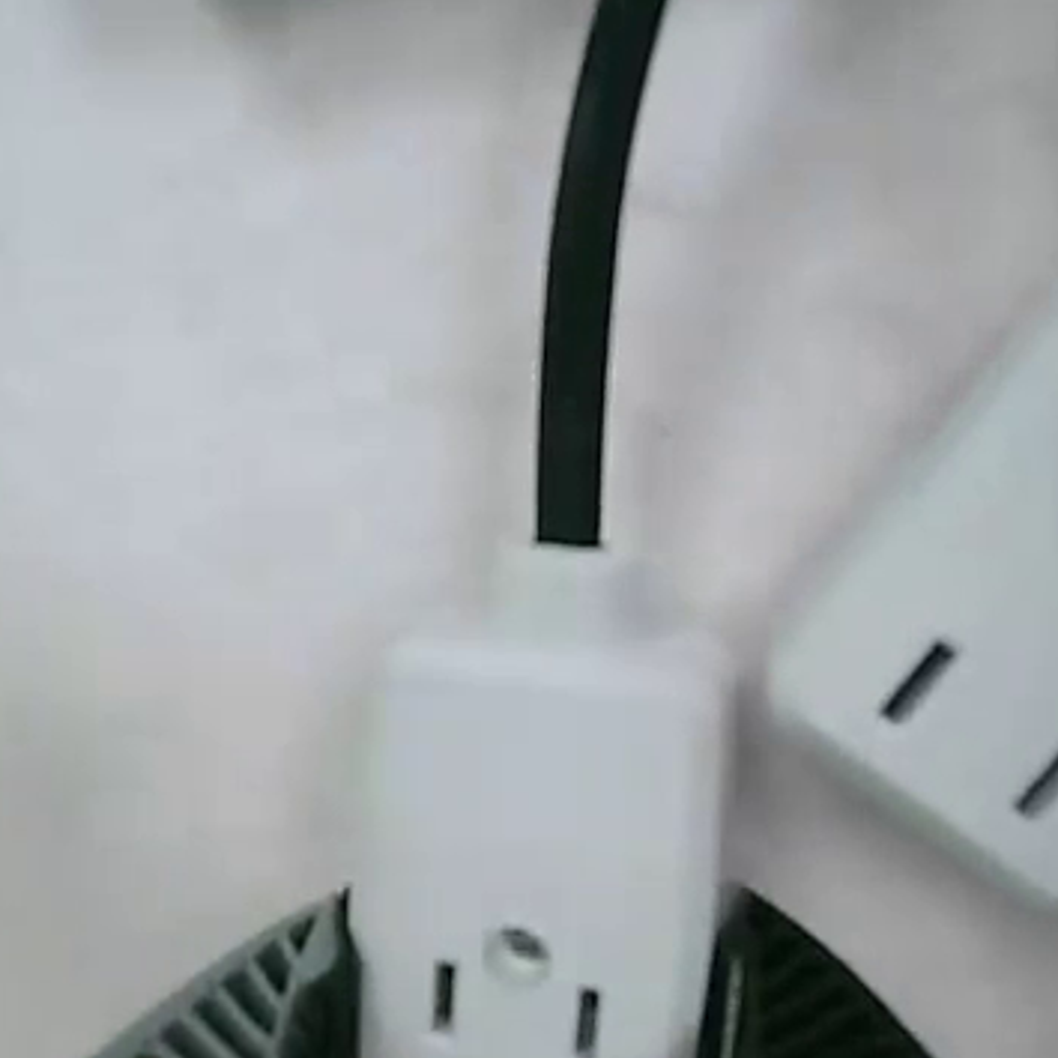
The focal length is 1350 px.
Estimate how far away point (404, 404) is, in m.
0.126
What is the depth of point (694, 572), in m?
0.124
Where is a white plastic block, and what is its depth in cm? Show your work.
Position in the image: (536, 877)
Endpoints: (360, 860), (716, 906)
Span in the image = sqrt((716 - 360)**2 + (906 - 860)**2) = 359 px
Actual span ~ 2.8 cm
Depth = focal length * actual span / span in the image = 1350 * 2.8 / 359 = 10.5 cm
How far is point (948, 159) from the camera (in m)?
0.111
